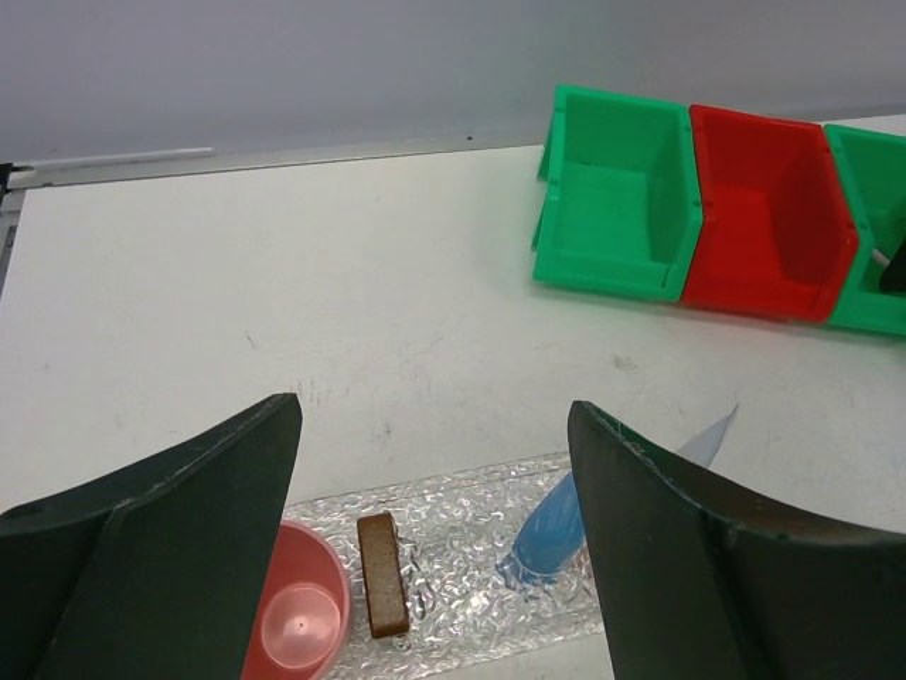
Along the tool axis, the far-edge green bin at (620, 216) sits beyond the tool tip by 34.7 cm.
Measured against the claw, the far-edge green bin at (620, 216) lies right.
